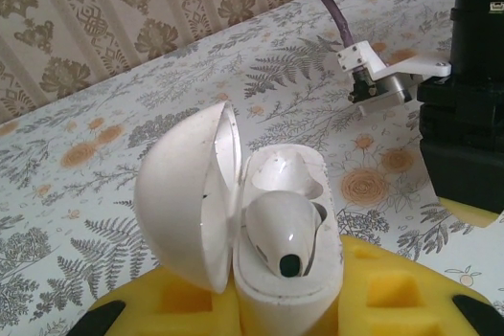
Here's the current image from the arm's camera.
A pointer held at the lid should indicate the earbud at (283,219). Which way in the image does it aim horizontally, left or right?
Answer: right
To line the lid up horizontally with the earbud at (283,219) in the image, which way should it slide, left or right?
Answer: right
